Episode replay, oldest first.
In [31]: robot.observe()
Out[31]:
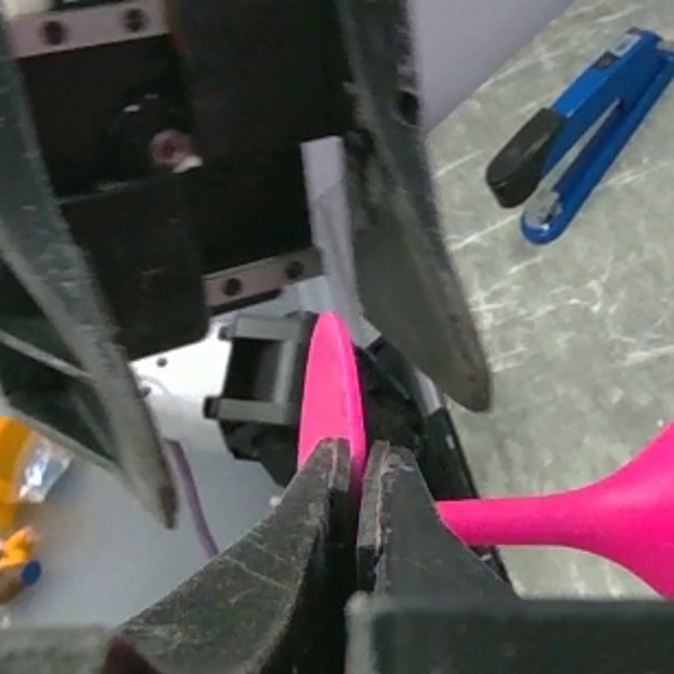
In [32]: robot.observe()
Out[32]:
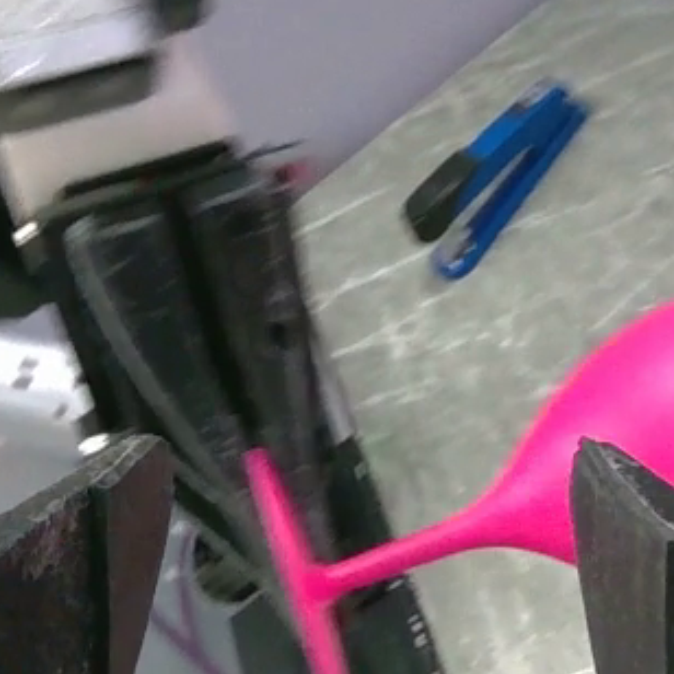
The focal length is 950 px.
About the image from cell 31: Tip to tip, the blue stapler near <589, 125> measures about 14.0 centimetres.
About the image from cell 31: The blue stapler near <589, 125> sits 60.5 centimetres from the camera.
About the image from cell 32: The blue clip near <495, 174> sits 63.5 centimetres from the camera.
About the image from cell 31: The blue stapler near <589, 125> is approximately 5.6 centimetres in width.
